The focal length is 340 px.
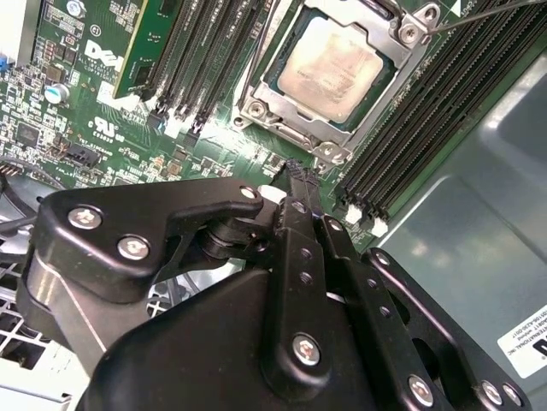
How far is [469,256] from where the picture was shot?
0.163m

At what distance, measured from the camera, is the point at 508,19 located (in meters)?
0.163

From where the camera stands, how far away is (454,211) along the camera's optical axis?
0.605 feet

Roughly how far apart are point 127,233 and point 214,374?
35mm

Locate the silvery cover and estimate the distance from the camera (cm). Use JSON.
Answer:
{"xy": [385, 90], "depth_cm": 17.9}

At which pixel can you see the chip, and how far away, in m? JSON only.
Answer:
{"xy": [333, 69], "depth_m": 0.168}

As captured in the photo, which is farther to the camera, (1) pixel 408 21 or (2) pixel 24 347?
(2) pixel 24 347

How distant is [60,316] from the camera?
6.7 centimetres

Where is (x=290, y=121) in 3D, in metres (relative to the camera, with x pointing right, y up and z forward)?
(0.010, 0.045, 0.183)

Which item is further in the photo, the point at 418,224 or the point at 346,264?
the point at 418,224

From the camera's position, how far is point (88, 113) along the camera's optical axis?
18.7cm

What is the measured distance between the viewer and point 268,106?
180 millimetres

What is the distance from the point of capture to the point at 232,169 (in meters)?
0.206

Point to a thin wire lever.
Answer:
(488, 13)

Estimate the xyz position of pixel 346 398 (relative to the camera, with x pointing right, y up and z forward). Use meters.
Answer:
(0.014, -0.037, 0.064)

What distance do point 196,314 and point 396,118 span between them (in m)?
0.163

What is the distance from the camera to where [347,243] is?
124 millimetres

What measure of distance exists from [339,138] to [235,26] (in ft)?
0.259

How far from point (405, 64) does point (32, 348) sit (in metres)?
0.260

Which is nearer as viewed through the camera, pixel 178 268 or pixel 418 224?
pixel 178 268
